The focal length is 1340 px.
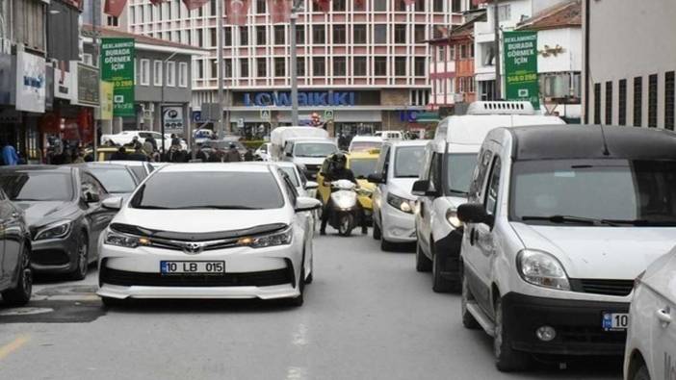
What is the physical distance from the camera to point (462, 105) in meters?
44.0

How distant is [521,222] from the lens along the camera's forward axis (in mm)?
9703

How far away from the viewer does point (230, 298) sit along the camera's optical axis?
12375 millimetres

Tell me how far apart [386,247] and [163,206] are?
8.55m

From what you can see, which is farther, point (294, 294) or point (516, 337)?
point (294, 294)

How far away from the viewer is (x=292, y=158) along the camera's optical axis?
4297cm

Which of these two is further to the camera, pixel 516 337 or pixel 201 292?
pixel 201 292

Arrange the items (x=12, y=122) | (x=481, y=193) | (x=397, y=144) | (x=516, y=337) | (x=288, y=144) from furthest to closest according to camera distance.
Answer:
(x=288, y=144) → (x=12, y=122) → (x=397, y=144) → (x=481, y=193) → (x=516, y=337)

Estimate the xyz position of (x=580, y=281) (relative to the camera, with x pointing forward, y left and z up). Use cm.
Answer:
(868, -157, -59)

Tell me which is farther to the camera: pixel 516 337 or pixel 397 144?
pixel 397 144

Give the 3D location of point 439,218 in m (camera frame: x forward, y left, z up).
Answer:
(14.80, -1.12, -0.32)

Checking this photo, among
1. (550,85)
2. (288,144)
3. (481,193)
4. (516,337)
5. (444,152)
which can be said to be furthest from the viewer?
(550,85)

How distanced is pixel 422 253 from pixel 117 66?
75.5 feet

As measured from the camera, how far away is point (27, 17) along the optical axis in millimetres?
36438

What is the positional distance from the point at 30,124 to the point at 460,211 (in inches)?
1231

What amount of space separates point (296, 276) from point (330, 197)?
1233cm

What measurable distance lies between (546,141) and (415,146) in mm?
11736

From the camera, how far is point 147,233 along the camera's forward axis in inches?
483

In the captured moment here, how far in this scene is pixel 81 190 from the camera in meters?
16.8

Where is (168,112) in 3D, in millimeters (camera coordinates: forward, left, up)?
(37719, 4795, 2201)

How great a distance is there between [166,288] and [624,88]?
2309cm

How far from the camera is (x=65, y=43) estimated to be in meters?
39.3

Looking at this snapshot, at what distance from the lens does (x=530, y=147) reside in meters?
10.3
